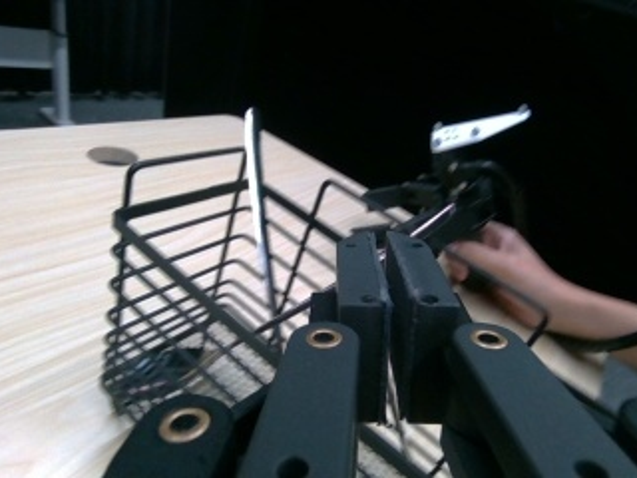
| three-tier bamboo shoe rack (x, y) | Three-tier bamboo shoe rack not visible. |
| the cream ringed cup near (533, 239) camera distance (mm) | No cream ringed cup in this image. |
| the thin utensil handle near (436, 220) camera range (mm) | 366 |
